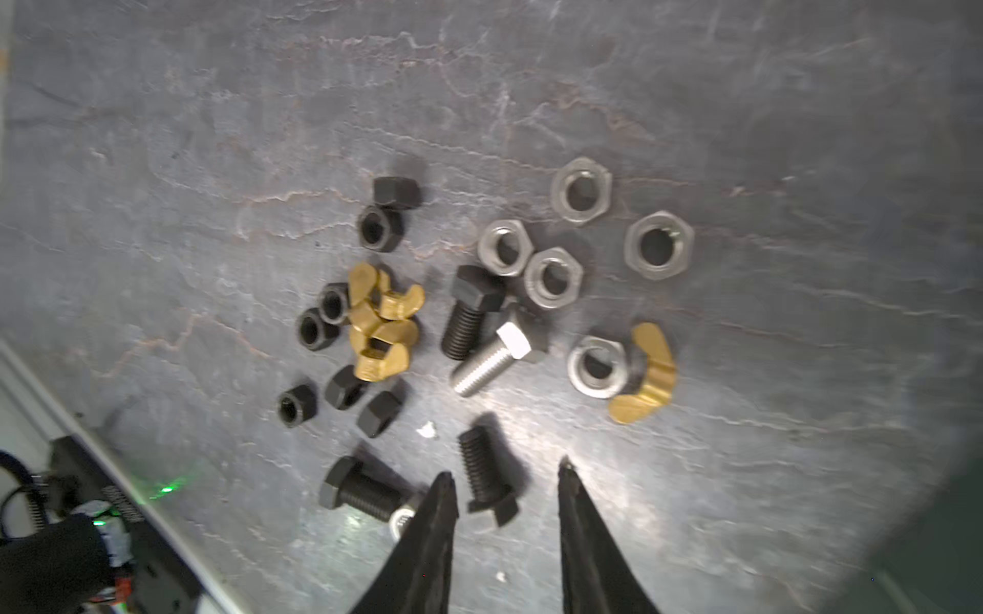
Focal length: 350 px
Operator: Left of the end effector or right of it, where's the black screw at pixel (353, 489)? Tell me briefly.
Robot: My answer: left.
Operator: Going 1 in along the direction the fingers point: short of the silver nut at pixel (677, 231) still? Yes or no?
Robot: yes
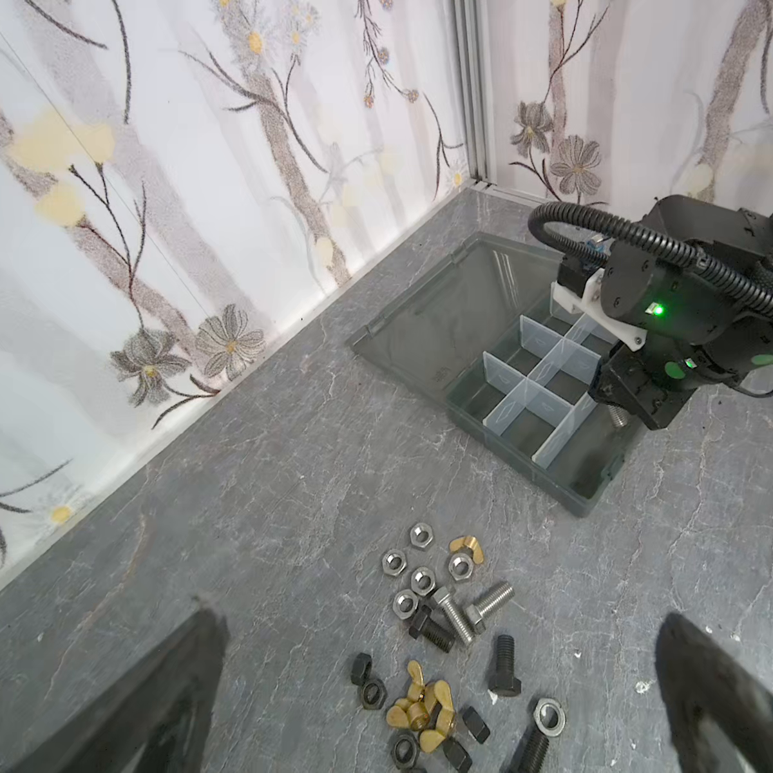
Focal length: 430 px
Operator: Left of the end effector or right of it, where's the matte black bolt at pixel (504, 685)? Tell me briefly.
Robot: My answer: right.
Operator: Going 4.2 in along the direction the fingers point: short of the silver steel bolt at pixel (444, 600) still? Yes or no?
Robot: yes
